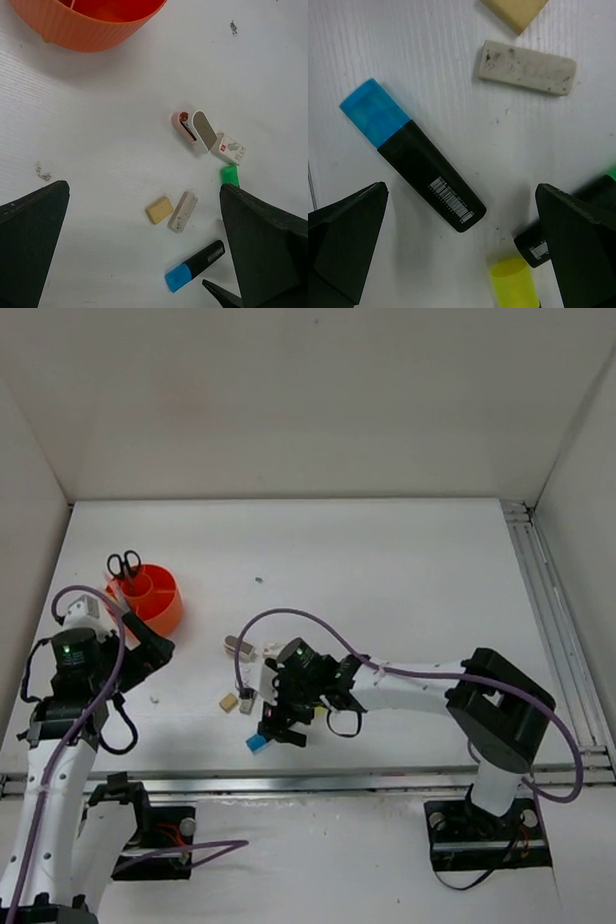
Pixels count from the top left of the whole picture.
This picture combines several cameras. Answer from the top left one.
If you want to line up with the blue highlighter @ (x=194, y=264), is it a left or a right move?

Right.

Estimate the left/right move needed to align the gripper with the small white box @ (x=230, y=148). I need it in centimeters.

12.2 centimeters to the right.

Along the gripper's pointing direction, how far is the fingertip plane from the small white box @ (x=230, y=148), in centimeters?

16.7 centimeters.

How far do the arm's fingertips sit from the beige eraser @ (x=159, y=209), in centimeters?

17.7 centimeters.

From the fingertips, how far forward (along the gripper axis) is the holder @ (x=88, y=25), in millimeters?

124 millimeters.

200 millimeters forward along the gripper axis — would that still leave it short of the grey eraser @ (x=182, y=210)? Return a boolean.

False

